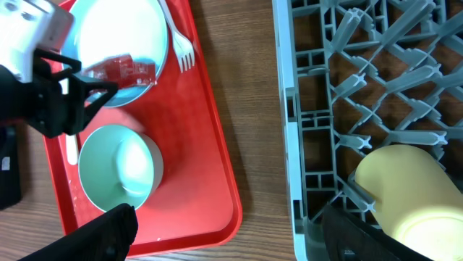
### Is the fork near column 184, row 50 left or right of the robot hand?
left

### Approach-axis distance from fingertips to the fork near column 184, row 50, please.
26.5 centimeters

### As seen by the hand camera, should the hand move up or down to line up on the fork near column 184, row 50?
up

